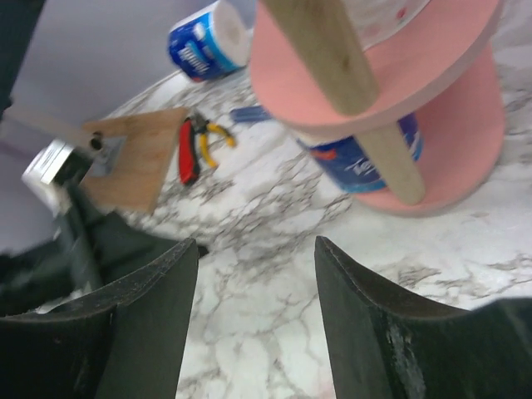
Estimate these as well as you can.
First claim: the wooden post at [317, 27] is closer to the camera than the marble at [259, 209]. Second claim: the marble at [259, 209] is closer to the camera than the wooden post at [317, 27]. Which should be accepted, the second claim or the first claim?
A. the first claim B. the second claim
A
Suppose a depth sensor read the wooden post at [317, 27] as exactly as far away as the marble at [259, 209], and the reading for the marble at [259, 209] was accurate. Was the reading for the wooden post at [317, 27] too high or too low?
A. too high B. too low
A
